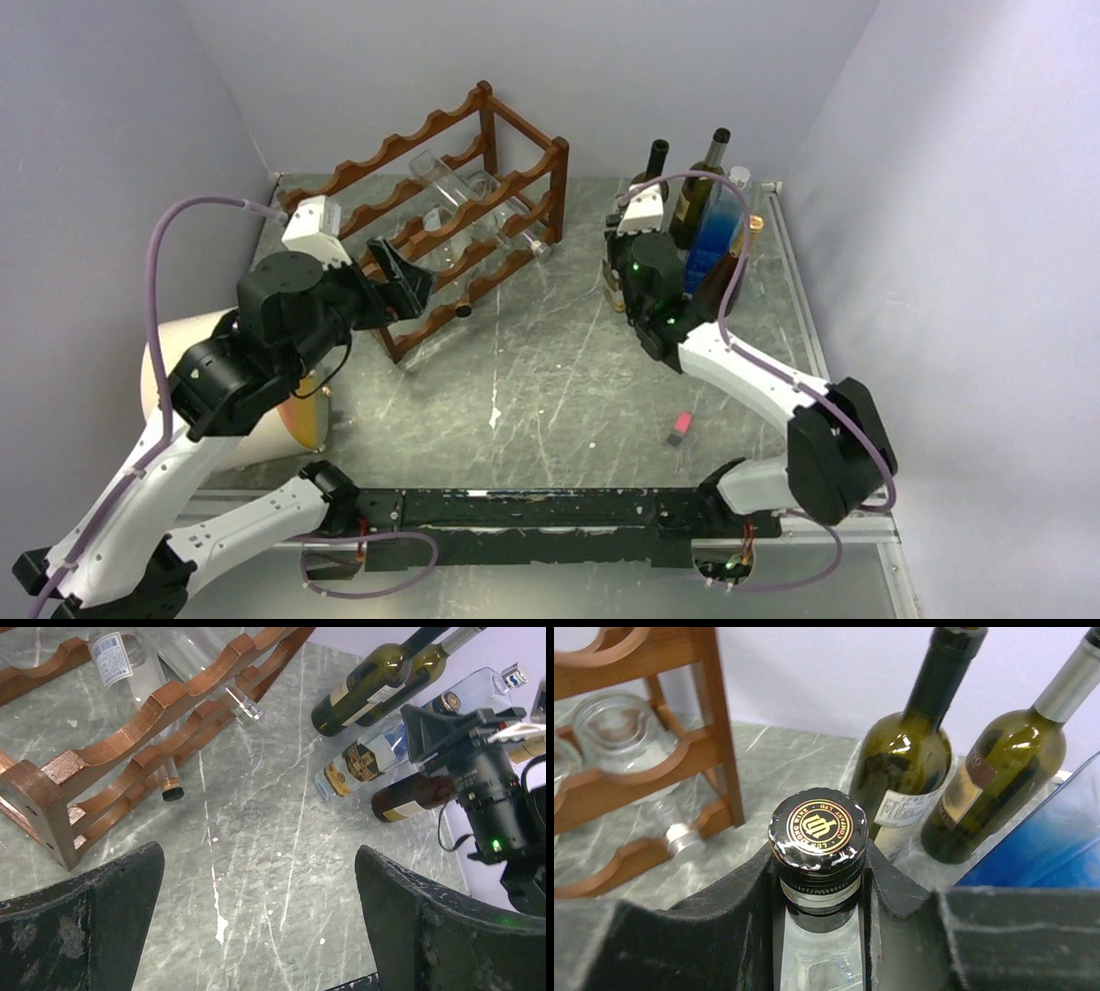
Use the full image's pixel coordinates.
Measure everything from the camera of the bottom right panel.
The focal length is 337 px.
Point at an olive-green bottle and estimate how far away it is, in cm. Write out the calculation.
Position in the image: (1000, 767)
Opposite edges: (1005, 714), (1059, 769)
Size in the image = sqrt((1059 - 1005)**2 + (769 - 714)**2) = 77 px
Actual size ~ 6.7 cm
Distance = focal length * actual size / size in the image = 337 * 6.7 / 77 = 29.3 cm
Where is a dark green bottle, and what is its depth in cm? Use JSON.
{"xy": [904, 758], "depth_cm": 24.8}
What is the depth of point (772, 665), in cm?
46.4
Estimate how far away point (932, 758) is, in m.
0.251
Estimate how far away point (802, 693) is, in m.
0.497
